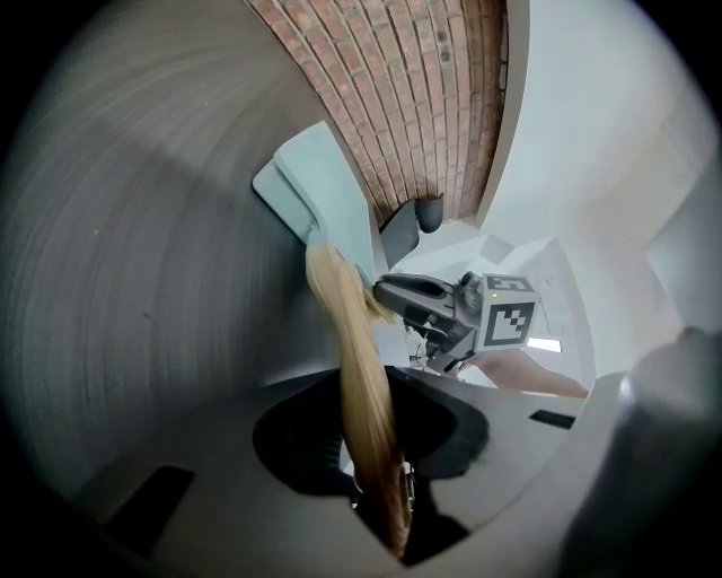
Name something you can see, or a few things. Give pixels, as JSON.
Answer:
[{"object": "pan", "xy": [328, 199]}]

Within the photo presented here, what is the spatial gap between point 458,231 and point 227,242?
1.389m

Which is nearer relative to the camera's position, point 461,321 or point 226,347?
point 226,347

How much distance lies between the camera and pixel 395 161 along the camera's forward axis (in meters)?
0.661

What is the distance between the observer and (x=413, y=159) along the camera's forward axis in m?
0.658

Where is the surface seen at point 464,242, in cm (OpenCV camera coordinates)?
(74.9, -32.8, 114.3)

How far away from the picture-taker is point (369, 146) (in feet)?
1.873

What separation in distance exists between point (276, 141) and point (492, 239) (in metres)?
1.505

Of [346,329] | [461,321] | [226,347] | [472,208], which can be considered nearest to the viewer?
[226,347]

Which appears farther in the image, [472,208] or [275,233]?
[472,208]

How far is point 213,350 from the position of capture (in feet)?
0.180

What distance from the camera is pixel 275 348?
0.290 ft

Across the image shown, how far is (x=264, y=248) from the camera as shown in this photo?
0.324 ft

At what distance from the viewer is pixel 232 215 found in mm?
79

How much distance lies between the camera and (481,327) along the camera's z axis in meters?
0.148

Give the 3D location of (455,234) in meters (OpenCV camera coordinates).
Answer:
(0.687, -0.390, 1.162)

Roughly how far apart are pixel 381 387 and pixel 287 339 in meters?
0.064

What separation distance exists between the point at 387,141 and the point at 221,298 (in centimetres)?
78.5
